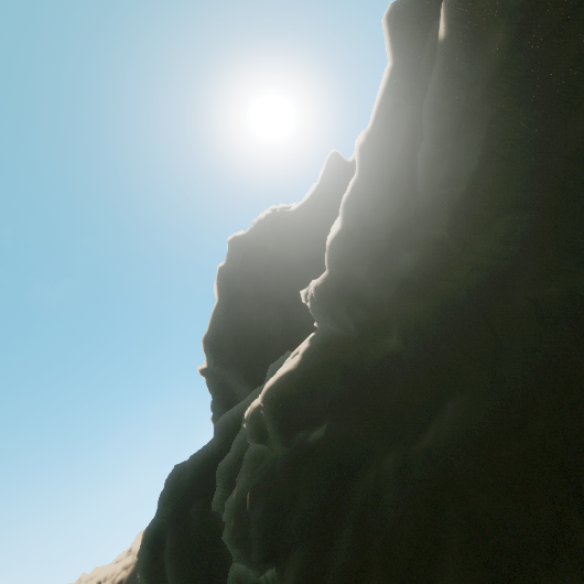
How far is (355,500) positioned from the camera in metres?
8.58

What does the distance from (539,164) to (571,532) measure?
18.5 feet

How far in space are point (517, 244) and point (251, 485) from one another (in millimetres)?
9982

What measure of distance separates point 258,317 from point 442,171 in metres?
34.5

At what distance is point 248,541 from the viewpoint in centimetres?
1005

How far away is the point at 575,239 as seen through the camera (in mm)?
5929

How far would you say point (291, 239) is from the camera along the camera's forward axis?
41417mm

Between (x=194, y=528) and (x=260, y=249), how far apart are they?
93.7 ft

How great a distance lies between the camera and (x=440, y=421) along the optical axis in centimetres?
846

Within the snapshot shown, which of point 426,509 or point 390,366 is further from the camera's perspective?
point 390,366

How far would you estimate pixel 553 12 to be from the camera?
15.9ft

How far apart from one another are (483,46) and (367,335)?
677 cm

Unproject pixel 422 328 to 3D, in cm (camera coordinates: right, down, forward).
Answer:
(351, 100, 977)

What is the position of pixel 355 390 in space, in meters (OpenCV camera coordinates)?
(1.72, 2.72, 9.86)

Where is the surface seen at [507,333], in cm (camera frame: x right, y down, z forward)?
(460, 89, 786)

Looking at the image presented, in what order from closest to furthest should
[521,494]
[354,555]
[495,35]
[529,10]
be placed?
[529,10] < [495,35] < [521,494] < [354,555]

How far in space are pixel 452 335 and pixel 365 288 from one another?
2432mm

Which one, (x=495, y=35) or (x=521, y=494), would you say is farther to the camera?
(x=521, y=494)

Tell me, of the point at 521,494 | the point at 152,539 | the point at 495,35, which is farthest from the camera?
the point at 152,539

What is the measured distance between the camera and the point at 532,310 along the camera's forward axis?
725 cm

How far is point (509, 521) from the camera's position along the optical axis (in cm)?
601

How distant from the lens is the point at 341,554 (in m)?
7.67

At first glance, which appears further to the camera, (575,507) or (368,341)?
(368,341)
